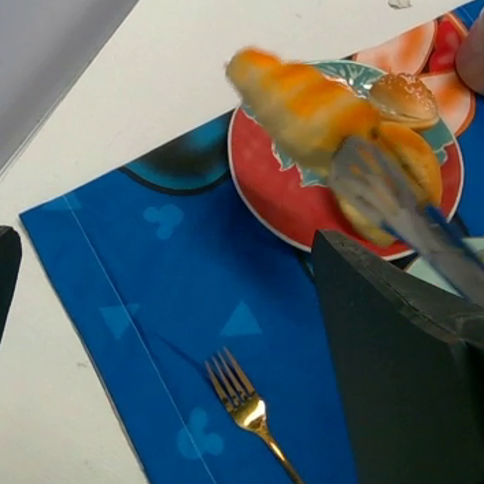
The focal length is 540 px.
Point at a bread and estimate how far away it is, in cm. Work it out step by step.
Pixel: (402, 98)
Edge pixels: (372, 89), (437, 110)
Span in the image = √((437 - 372)² + (110 - 89)²) = 68 px
Real span ≈ 6.0 cm
Depth = focal length · real span / span in the image = 540 · 6.0 / 68 = 47.6 cm
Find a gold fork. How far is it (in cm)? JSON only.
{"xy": [231, 383], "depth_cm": 42.1}
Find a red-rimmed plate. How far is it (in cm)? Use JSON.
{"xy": [285, 195], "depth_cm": 49.0}
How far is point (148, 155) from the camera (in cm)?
51.5
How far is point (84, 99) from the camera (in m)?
0.551
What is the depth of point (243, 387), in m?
0.420
